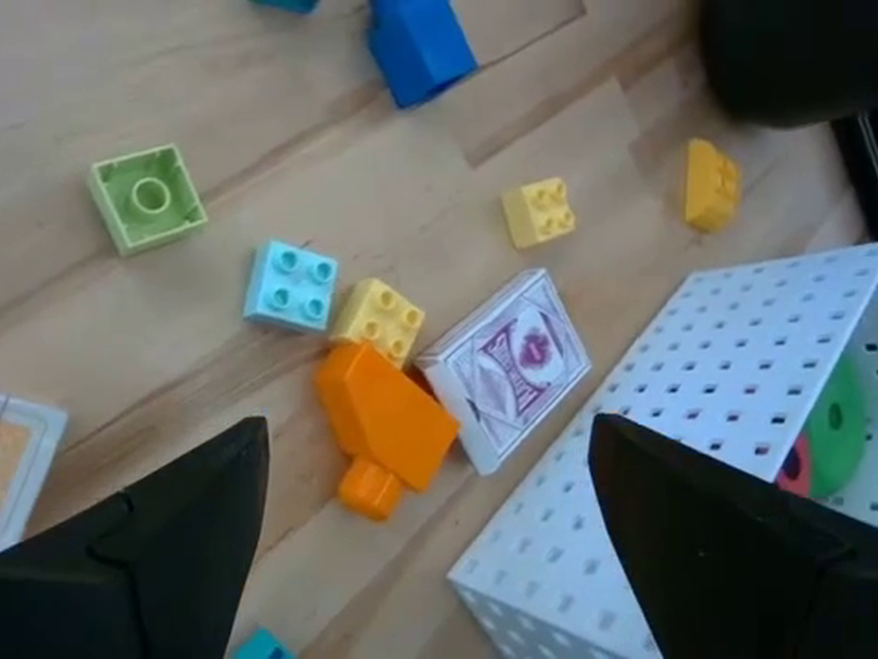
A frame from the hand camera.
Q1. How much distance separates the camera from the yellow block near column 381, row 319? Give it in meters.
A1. 0.269 m

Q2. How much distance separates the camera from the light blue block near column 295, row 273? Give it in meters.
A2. 0.248 m

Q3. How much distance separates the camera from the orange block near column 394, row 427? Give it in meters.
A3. 0.254 m

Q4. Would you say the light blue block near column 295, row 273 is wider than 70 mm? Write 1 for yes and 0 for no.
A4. 0

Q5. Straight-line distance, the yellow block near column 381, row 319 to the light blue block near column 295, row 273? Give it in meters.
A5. 0.045 m

